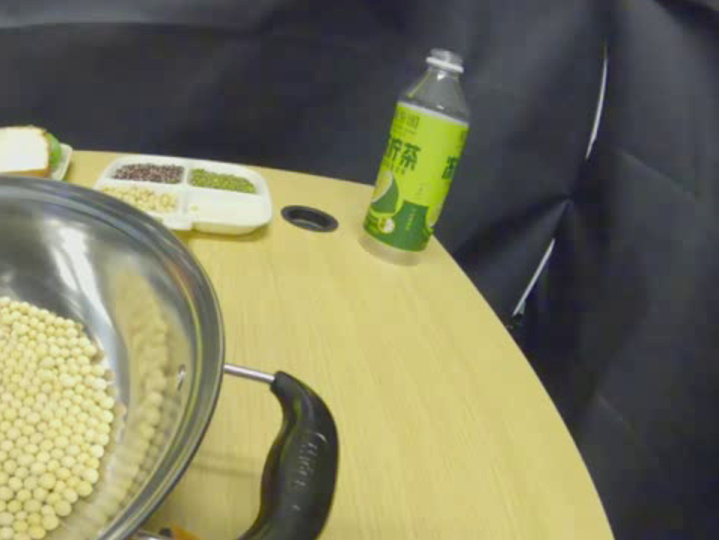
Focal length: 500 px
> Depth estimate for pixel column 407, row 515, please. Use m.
0.204 metres
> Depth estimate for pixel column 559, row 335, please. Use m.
0.847 metres
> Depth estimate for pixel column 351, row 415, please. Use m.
0.251 metres
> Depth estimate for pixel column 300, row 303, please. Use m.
0.335 metres
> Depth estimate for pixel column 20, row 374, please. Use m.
0.165 metres
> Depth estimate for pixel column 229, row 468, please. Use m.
0.194 metres
